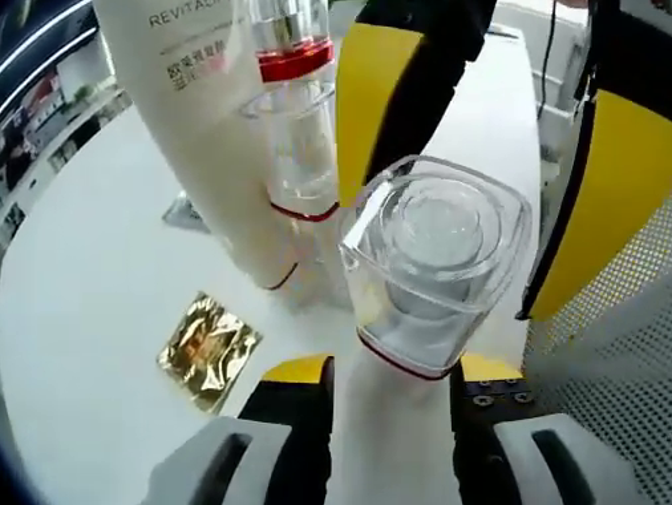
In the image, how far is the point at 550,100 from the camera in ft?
2.73

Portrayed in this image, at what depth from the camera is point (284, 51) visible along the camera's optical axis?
0.09 metres

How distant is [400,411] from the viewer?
125 mm

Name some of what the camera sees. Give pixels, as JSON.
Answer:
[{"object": "red band", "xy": [295, 63]}, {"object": "white table", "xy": [90, 308]}, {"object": "clear square cap", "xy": [433, 258]}]

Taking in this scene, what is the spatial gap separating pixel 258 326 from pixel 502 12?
2.13 m

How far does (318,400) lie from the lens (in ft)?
0.25

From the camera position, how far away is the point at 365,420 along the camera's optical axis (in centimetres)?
12.5

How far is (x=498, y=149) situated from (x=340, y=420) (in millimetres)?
275

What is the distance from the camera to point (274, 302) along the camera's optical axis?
175mm

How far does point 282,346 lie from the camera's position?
0.16m

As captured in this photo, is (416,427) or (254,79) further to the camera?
(416,427)

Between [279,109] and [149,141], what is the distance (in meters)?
0.48

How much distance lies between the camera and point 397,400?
129 mm

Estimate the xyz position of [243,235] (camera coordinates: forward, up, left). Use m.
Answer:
(0.111, 0.006, 0.038)

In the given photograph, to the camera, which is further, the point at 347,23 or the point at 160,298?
the point at 347,23

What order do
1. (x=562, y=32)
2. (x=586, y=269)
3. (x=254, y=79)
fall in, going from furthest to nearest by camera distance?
1. (x=562, y=32)
2. (x=254, y=79)
3. (x=586, y=269)

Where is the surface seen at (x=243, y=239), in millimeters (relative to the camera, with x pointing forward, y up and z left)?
(112, 5, 38)
